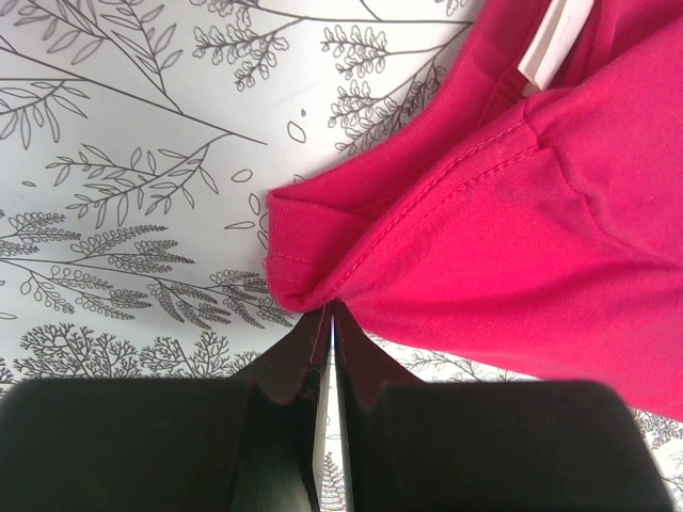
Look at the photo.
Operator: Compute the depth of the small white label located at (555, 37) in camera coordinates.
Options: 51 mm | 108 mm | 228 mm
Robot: 108 mm
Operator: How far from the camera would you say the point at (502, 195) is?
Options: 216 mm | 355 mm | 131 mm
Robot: 131 mm
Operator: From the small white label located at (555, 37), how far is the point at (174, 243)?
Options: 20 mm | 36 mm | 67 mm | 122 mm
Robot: 122 mm
